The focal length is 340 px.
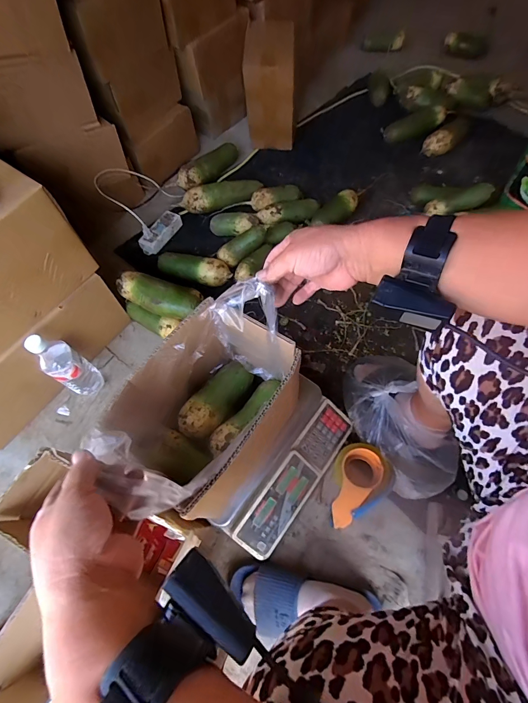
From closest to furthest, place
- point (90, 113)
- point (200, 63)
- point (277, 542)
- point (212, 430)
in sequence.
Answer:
1. point (212, 430)
2. point (277, 542)
3. point (90, 113)
4. point (200, 63)

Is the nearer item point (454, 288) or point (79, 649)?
point (79, 649)

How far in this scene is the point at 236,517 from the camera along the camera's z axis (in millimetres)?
591

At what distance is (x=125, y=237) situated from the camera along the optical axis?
96.9cm

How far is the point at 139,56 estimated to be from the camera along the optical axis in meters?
0.839

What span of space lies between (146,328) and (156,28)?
74.1cm

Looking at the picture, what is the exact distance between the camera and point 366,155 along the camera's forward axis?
1.003 m

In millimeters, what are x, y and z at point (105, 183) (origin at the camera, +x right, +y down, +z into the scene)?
(-412, -438, 874)

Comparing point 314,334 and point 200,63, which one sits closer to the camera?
point 314,334

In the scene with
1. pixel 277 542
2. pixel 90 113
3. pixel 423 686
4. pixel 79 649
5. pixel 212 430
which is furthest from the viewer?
pixel 90 113

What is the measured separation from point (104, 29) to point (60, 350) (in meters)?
0.721

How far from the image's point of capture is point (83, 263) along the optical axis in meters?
0.667

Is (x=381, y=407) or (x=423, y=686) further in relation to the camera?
(x=381, y=407)

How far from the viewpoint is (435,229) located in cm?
30.5

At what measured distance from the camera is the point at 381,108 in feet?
3.408

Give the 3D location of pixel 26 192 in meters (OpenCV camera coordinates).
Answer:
(-0.377, -0.253, 0.535)

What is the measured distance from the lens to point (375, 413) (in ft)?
2.290

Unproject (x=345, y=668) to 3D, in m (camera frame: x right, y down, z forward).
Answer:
(0.058, 0.224, 0.238)

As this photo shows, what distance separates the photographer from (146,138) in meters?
0.958

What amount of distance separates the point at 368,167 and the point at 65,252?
2.831 ft

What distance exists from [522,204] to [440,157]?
0.261 m

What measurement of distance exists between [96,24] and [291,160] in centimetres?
55.9

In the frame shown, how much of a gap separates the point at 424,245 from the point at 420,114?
96.4 cm
